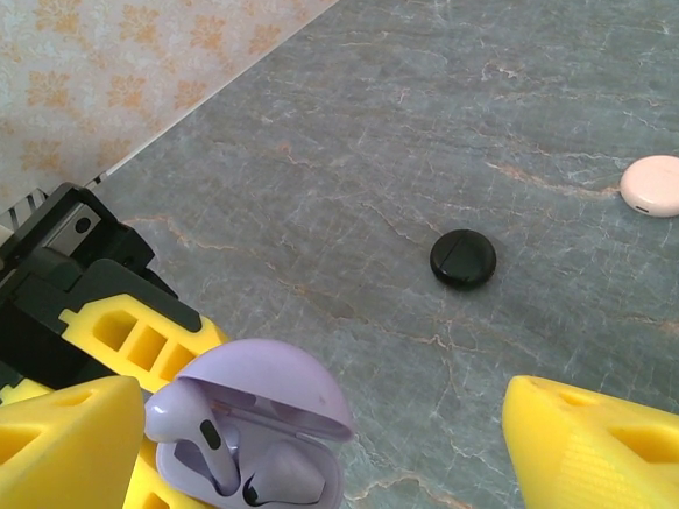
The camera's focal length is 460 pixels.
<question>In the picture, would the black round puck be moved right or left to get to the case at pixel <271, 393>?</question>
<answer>left</answer>
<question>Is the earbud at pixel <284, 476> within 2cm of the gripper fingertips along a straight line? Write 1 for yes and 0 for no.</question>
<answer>0</answer>
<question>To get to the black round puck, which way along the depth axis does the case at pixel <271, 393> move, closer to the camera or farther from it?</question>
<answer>farther</answer>
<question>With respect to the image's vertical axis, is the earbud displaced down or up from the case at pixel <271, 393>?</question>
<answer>down</answer>
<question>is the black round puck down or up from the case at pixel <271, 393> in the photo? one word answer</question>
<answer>up</answer>
